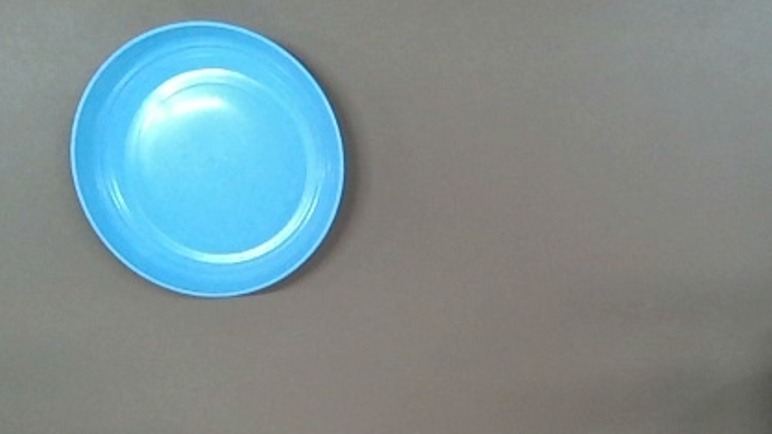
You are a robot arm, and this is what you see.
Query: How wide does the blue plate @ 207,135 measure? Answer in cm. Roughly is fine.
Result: 20 cm.
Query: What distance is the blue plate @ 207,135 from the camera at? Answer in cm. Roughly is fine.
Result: 54 cm.
